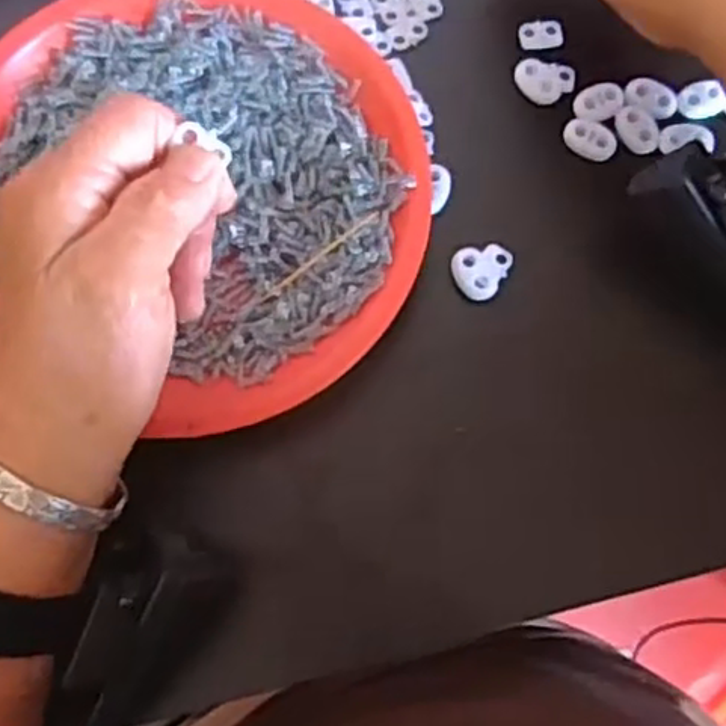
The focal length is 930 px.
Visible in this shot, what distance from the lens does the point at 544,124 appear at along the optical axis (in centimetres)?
40.4

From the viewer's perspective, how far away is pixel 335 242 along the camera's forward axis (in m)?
0.366

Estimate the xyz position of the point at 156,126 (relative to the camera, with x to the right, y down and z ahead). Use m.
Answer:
(-0.062, -0.071, 0.275)

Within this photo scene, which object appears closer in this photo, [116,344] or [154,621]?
[116,344]

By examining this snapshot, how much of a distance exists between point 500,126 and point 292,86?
93mm

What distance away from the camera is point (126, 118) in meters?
0.268

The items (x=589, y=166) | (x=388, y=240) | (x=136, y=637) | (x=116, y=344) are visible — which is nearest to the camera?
(x=116, y=344)

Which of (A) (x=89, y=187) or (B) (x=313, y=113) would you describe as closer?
(A) (x=89, y=187)

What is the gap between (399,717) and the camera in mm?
337

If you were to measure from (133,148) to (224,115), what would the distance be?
120 mm

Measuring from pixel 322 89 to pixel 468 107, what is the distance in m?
0.068

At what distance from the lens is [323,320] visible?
1.175 ft

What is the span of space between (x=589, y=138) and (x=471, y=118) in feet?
0.169

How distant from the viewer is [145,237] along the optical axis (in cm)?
25.5

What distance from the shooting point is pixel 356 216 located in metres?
0.367

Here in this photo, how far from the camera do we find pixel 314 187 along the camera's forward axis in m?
0.380

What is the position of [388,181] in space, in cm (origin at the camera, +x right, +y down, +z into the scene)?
(1.0, -7.3, 36.8)

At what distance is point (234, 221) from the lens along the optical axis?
1.234 ft

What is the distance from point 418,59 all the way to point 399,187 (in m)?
0.080

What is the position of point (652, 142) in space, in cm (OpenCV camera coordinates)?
(12.6, -9.6, 40.1)

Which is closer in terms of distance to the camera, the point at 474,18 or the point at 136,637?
the point at 136,637

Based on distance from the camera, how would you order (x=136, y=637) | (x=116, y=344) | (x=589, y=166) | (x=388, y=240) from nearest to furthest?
1. (x=116, y=344)
2. (x=136, y=637)
3. (x=388, y=240)
4. (x=589, y=166)

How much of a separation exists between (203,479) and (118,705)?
0.301 ft
